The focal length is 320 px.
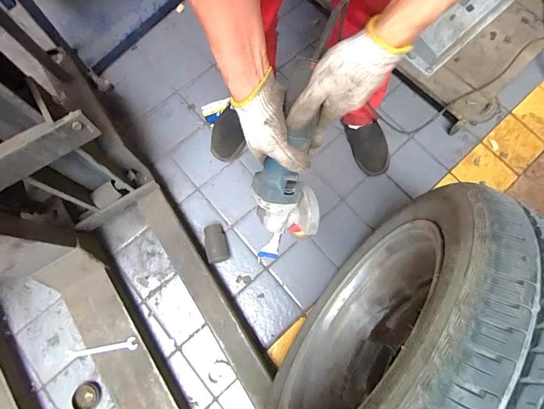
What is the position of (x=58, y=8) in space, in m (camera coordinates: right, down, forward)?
(-0.692, -0.635, 0.973)

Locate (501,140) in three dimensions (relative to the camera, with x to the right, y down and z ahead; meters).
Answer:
(0.731, -0.206, 1.049)

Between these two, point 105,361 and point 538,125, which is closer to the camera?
point 105,361

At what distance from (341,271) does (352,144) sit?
0.39 metres

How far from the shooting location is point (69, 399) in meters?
0.78

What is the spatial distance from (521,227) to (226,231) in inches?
27.02

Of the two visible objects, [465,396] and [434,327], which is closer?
[465,396]

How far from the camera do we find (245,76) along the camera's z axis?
0.40 meters

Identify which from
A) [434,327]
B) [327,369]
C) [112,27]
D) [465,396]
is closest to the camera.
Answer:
[465,396]

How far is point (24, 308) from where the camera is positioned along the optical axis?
839 mm

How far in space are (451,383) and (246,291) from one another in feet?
2.13

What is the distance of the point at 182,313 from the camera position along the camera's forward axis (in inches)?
34.06

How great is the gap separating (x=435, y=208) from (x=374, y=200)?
42.7 centimetres

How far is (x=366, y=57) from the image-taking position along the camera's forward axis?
36.0cm

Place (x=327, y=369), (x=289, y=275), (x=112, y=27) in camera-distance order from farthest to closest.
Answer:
(x=112, y=27), (x=289, y=275), (x=327, y=369)

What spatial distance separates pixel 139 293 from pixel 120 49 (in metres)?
0.79

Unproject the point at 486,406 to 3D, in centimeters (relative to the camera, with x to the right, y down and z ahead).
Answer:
(17.6, 16.6, 28.2)

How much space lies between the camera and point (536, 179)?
1024 mm

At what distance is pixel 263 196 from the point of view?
1.595 feet

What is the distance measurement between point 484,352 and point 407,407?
8.2 cm

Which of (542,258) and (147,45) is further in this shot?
(147,45)

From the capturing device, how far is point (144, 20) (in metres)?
1.04

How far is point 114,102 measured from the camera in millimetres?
994
